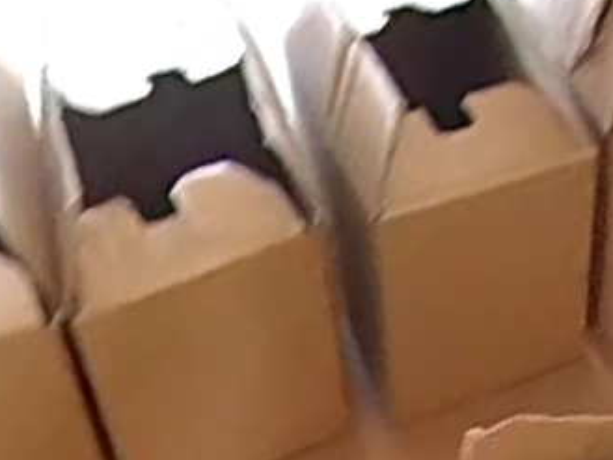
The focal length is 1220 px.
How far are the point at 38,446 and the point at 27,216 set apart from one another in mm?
147

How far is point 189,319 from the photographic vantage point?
2.153 ft

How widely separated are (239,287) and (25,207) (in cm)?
12.4

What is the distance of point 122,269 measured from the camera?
60.7 centimetres

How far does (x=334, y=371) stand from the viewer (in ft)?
2.188

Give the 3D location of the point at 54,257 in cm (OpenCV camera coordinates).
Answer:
(-11.8, 1.4, 58.6)

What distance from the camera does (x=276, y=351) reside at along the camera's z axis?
663 millimetres

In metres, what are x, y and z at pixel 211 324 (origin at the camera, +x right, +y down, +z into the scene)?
(-0.051, 0.051, 0.658)

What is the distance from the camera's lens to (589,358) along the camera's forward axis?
0.730 metres

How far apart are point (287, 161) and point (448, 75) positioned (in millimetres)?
201

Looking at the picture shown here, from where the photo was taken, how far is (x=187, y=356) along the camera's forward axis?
0.664 m

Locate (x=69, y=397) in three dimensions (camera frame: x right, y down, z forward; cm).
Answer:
(-12.5, 8.9, 65.5)

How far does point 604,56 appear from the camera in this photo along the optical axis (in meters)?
0.684

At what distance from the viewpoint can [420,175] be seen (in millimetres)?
646

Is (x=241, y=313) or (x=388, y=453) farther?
(x=388, y=453)

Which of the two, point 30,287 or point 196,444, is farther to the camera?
point 196,444

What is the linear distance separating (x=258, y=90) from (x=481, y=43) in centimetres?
21.4

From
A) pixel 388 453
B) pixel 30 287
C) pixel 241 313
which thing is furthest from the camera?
pixel 388 453

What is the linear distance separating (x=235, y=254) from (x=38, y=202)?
98 mm

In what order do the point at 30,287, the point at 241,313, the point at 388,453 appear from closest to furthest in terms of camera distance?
the point at 30,287, the point at 241,313, the point at 388,453

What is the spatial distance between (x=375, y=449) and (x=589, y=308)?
154mm

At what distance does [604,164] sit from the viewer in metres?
0.654
